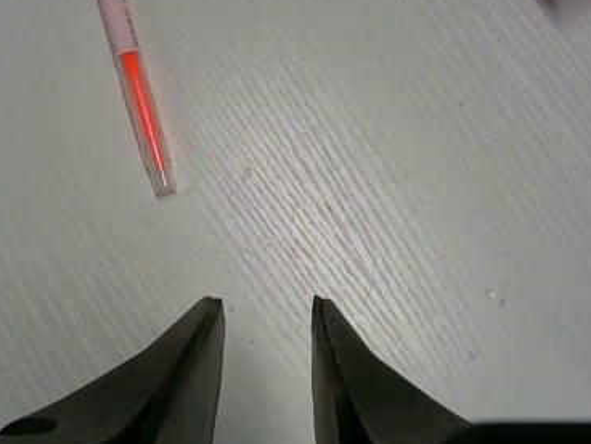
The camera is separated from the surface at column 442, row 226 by 23.9 cm.
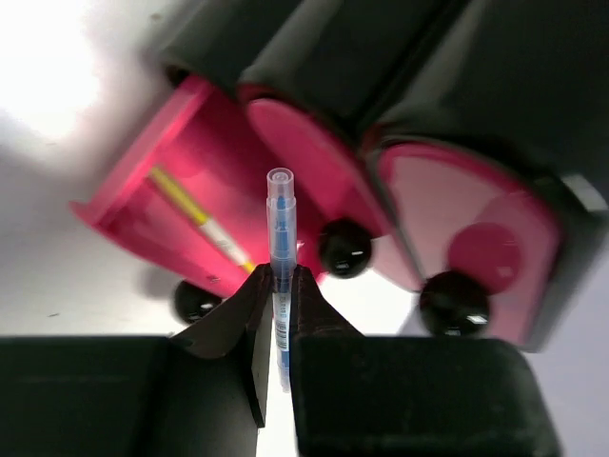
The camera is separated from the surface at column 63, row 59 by 15.3 cm.
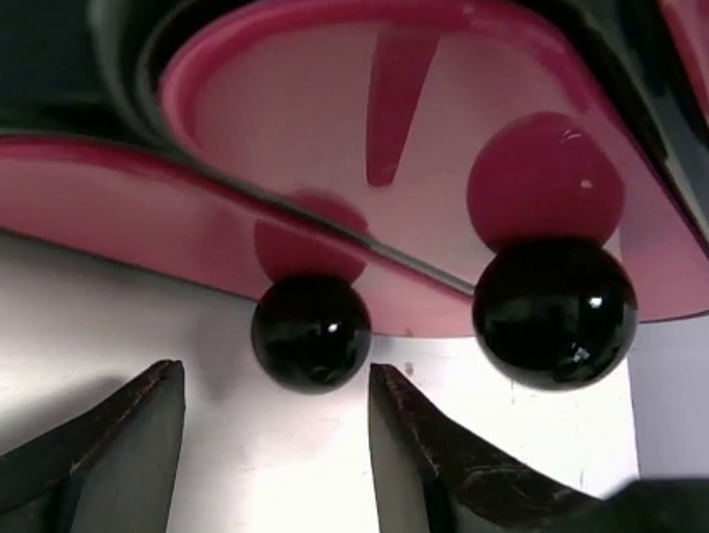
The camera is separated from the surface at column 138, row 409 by 10.7 cm.
